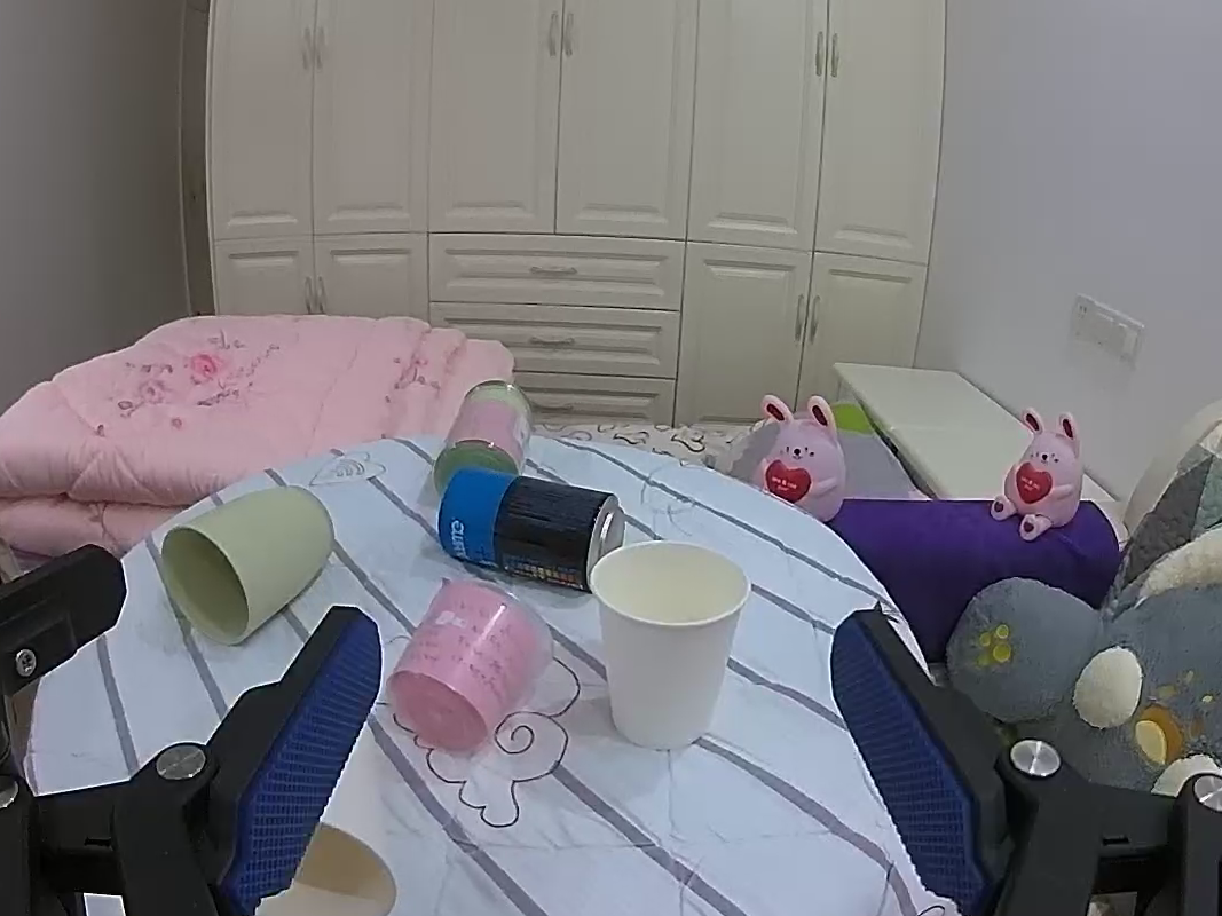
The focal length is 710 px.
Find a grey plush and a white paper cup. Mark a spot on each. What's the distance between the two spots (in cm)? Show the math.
Grey plush: at (1038, 655), depth ≈ 66.9 cm
White paper cup: at (669, 599), depth ≈ 34.7 cm
Offset in the image plane ≈ 49.5 cm
Depth offset = 66.9 − 34.7 = 32.2 cm
Distance = √(offset in the image plane² + depth offset²) = √(49.5² + 32.2²) = 59.1 cm
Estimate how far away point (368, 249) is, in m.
2.090
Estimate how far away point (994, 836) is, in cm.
6.5
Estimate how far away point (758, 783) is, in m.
0.297
